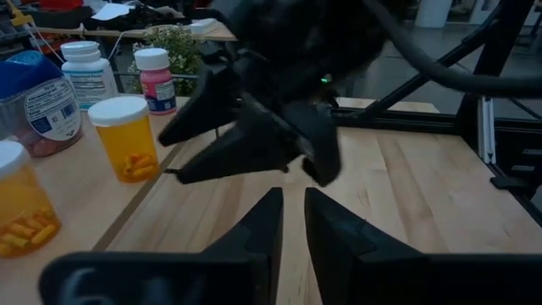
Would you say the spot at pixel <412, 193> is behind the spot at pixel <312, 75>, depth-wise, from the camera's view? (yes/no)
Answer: yes
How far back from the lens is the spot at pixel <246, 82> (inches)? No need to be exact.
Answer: 8 inches
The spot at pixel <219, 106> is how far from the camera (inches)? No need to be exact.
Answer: 10 inches
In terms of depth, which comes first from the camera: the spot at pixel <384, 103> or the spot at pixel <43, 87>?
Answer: the spot at pixel <43, 87>
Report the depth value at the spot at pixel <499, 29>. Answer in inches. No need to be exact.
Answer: 20 inches
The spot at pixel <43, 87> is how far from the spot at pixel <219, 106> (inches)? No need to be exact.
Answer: 7 inches
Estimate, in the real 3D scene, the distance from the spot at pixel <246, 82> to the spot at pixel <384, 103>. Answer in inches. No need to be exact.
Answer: 20 inches
